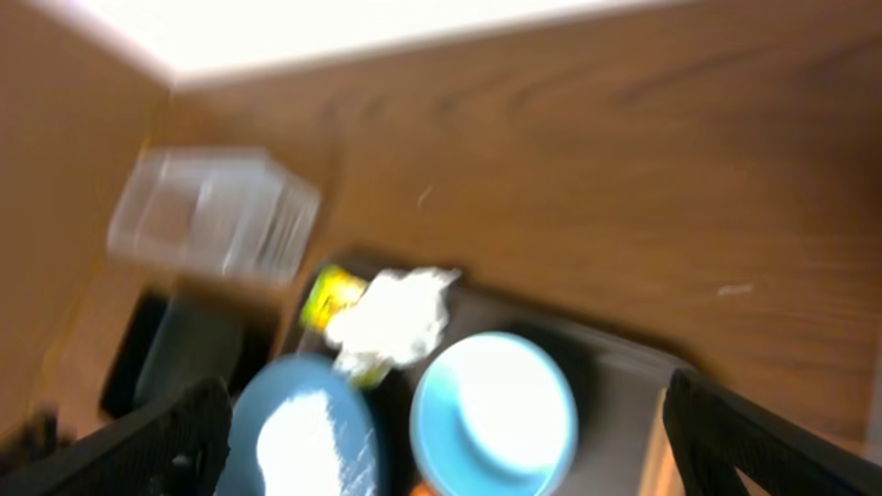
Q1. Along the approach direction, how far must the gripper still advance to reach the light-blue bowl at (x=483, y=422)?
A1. 19.6cm

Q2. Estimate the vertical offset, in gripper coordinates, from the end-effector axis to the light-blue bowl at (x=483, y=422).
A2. down by 20.7cm

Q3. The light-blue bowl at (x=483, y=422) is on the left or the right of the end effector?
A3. right

